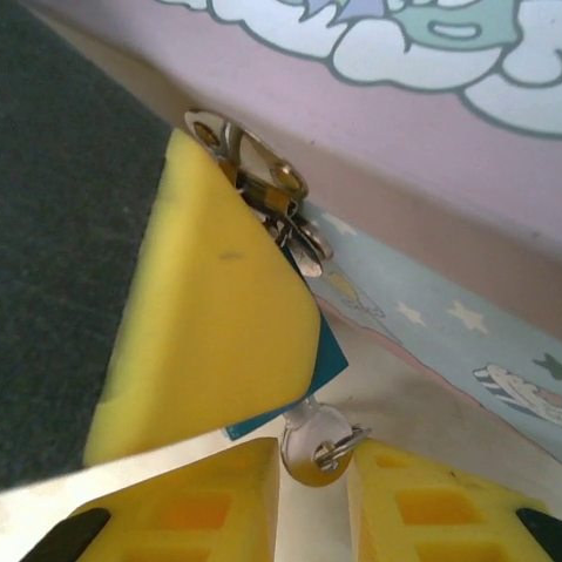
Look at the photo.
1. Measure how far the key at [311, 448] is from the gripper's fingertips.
0.3 centimeters
